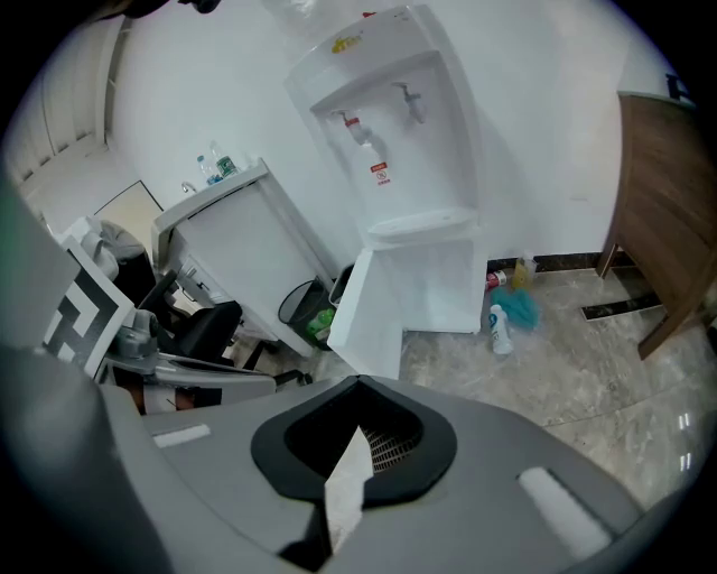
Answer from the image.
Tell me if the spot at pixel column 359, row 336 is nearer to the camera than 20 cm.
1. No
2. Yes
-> 1
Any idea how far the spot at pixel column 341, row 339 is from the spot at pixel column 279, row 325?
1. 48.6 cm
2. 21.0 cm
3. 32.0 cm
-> 1
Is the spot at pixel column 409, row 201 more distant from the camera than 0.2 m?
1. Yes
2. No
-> 1
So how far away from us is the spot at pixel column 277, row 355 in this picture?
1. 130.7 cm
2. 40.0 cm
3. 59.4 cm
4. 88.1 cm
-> 4
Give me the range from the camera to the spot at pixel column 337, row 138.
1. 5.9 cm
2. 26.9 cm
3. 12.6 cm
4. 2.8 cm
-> 2
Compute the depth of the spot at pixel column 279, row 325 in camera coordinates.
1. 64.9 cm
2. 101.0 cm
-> 1
